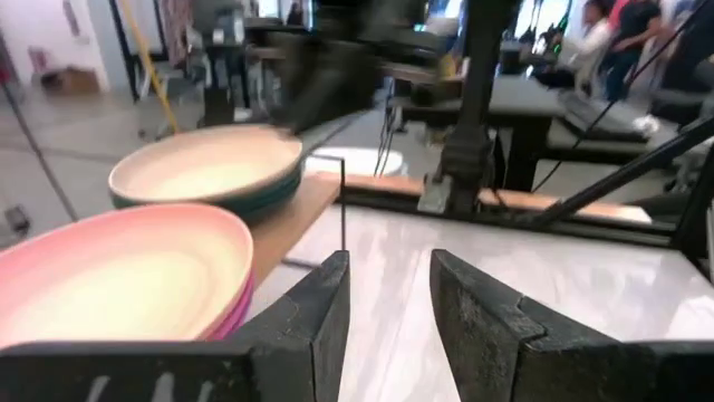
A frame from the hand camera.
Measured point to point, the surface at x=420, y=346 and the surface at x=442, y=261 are 14 inches apart.
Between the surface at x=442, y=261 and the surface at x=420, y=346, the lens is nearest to the surface at x=442, y=261.
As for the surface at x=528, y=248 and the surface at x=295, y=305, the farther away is the surface at x=528, y=248.
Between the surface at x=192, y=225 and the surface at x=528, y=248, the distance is 20 inches.
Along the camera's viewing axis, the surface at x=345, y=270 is 3 inches out.
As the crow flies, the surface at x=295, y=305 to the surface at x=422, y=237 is 22 inches.
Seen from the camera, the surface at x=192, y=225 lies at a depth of 12 inches.
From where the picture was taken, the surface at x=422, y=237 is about 24 inches away.
